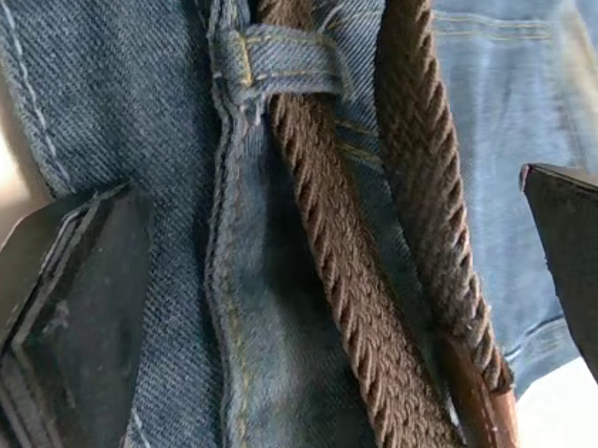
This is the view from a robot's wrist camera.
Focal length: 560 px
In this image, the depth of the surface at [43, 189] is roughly 95 mm.
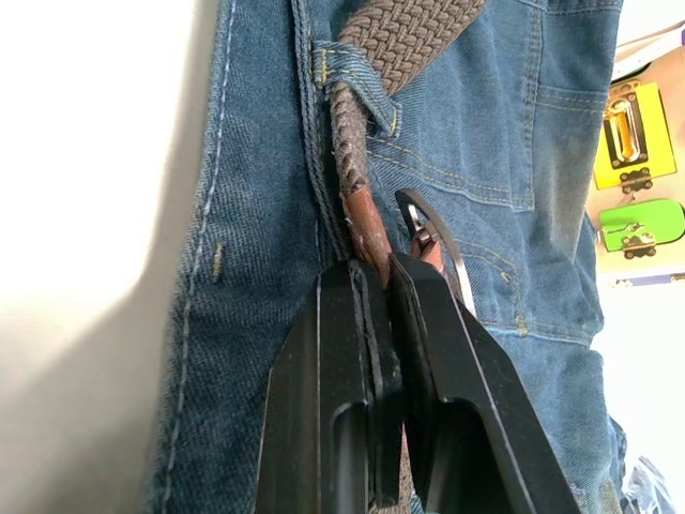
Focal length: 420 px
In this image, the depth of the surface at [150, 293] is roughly 84 mm.
